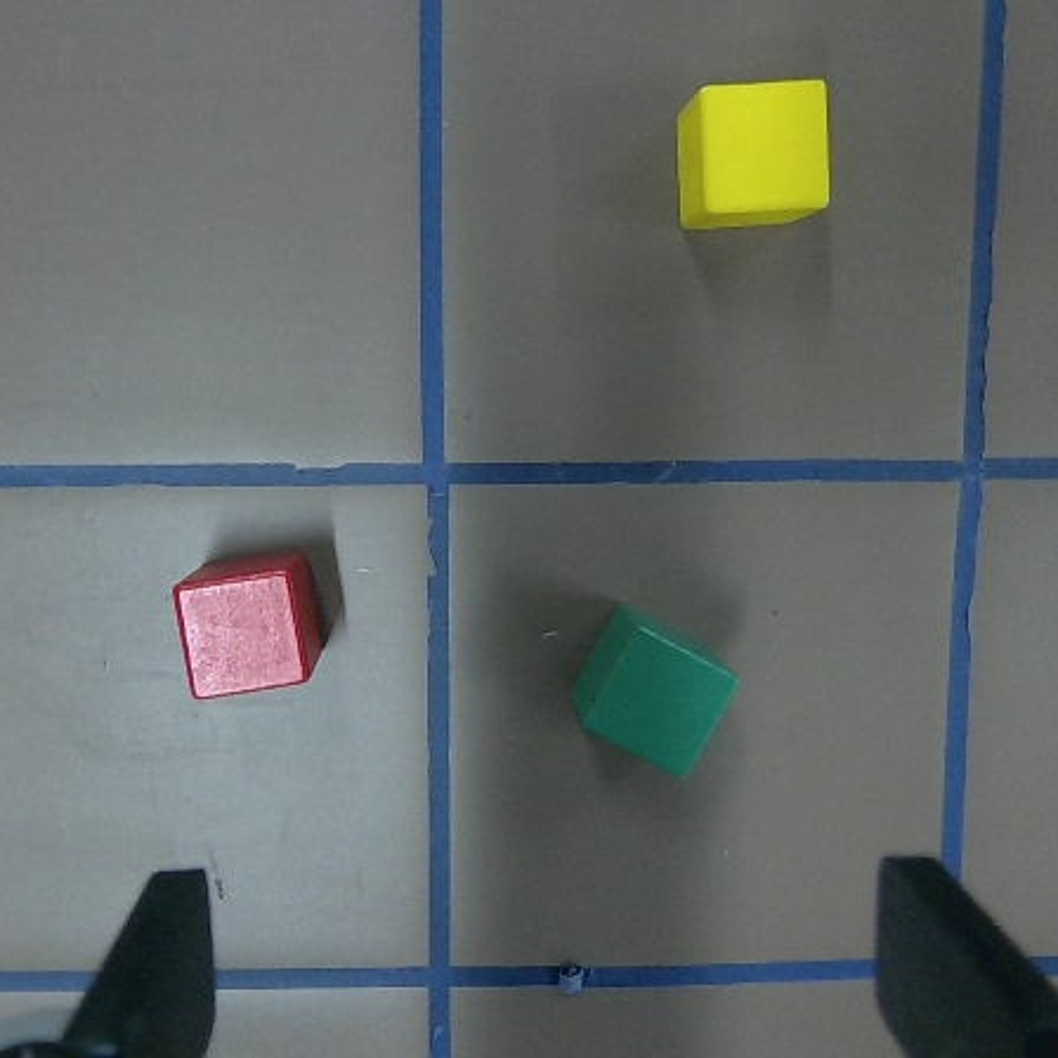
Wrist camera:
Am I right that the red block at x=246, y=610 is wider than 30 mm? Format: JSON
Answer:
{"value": true}
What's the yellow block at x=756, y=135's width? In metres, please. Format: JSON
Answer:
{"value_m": 0.060}
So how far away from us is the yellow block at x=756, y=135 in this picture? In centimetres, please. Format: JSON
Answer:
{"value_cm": 42.8}
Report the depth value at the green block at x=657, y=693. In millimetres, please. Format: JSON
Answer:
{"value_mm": 451}
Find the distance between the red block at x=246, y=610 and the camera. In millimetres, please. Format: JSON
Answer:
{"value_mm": 450}
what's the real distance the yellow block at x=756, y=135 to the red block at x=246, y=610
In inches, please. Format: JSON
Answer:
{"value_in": 10.9}
